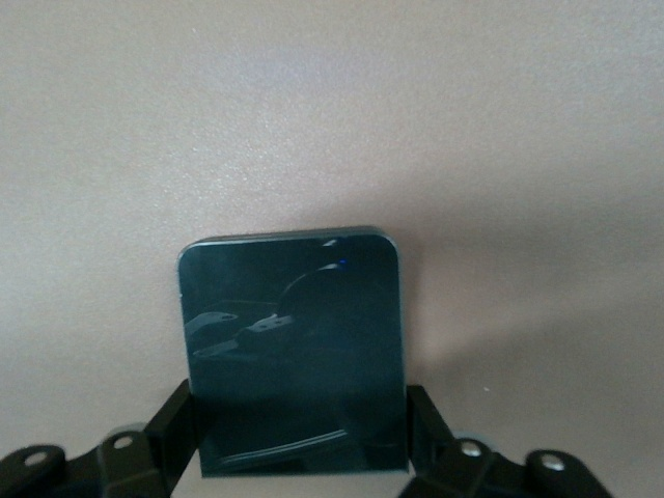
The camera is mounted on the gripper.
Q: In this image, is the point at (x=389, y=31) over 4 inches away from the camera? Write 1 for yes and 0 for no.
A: 1
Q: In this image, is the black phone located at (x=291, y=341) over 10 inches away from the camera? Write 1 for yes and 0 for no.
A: 0
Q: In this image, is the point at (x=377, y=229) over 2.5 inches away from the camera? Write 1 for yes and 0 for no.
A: 1
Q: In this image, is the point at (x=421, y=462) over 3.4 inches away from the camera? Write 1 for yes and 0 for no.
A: 1
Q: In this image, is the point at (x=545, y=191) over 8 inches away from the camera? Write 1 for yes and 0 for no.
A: 0
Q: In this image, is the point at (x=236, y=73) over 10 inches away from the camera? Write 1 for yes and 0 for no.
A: 0
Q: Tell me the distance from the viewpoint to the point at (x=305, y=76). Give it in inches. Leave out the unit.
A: 5.4
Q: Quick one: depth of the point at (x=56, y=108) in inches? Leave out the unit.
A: 5.8
